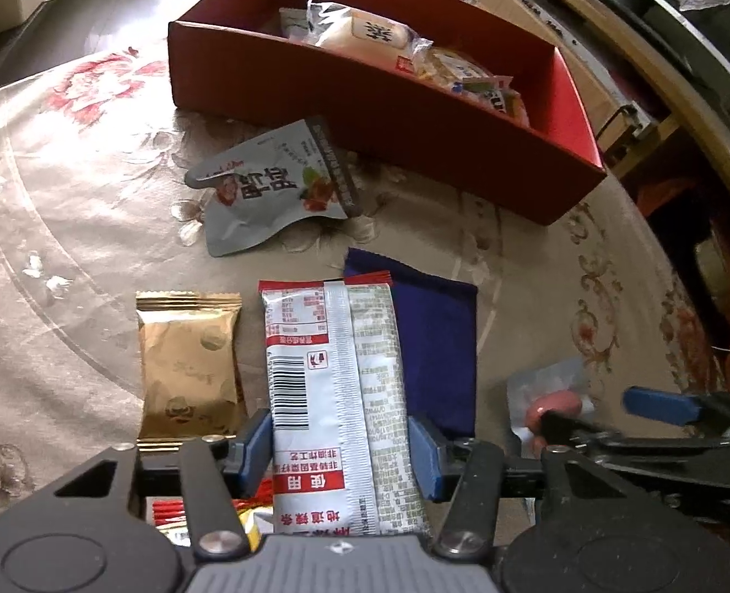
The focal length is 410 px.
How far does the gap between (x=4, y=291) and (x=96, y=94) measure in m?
0.158

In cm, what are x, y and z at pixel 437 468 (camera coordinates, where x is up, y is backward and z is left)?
(-4.7, -10.5, -2.1)

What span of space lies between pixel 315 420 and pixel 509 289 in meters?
0.159

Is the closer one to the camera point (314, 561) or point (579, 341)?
point (314, 561)

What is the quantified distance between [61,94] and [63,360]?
20.6cm

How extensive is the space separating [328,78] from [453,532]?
219 mm

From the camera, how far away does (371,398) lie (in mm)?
148

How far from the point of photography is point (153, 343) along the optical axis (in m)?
0.162

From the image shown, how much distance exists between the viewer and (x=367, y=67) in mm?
195

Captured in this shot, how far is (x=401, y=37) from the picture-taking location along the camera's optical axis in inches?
8.99

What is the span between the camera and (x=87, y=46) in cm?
61.5

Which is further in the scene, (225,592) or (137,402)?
(137,402)

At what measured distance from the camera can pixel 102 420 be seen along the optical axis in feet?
0.487

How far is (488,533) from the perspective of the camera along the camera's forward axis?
61 millimetres

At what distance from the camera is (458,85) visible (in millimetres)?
253

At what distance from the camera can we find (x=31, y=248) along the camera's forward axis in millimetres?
167

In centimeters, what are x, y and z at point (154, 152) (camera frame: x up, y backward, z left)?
(8.9, -21.3, 12.5)

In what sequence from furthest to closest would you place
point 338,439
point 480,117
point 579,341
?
point 579,341, point 480,117, point 338,439

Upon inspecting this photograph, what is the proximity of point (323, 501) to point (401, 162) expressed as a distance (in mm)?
206

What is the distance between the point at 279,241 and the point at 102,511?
171mm

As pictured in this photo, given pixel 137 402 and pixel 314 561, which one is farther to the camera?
pixel 137 402

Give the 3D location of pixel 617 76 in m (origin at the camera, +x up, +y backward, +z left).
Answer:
(0.293, -0.407, -0.334)

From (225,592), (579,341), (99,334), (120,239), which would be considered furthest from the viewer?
(579,341)
